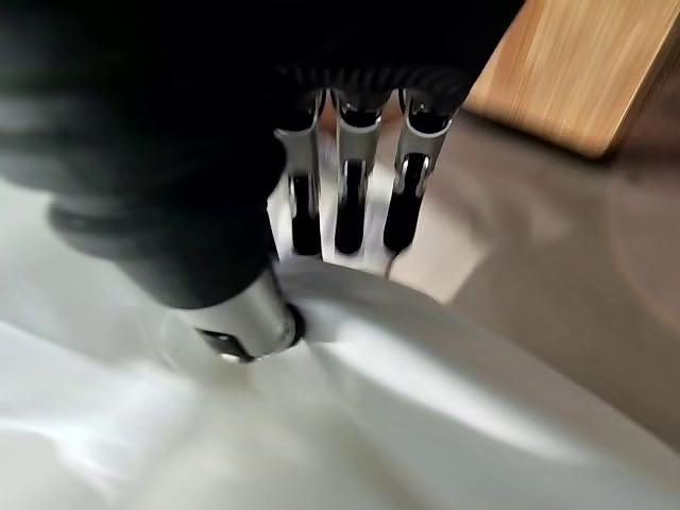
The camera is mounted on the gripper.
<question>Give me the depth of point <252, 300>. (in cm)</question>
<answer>9 centimeters</answer>
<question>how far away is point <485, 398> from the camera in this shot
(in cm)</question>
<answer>16 centimeters</answer>
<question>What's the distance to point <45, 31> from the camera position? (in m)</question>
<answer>0.04 meters</answer>
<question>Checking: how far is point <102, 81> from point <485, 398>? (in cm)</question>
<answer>18 centimeters</answer>
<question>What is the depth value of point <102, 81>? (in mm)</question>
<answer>42 millimeters</answer>
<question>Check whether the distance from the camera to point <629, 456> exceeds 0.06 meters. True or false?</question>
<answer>true</answer>
